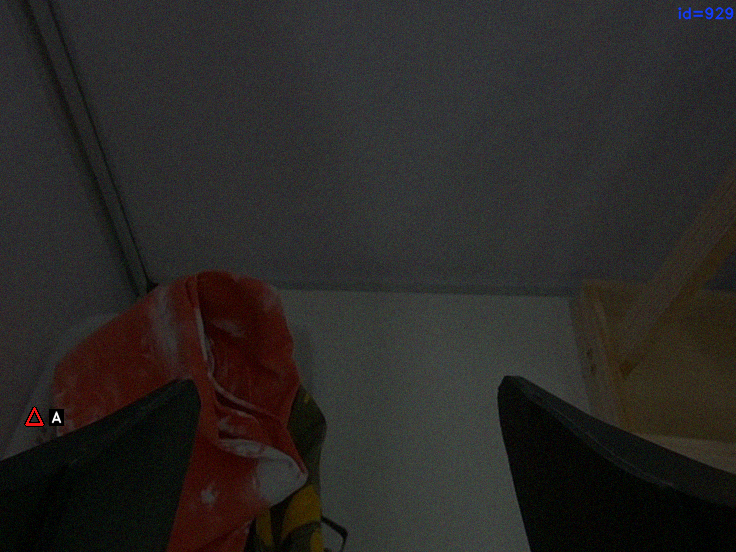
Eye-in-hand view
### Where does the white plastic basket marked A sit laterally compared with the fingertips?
It's 27.5 centimeters to the left.

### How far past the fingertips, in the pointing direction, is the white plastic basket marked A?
Estimated 15.1 centimeters.

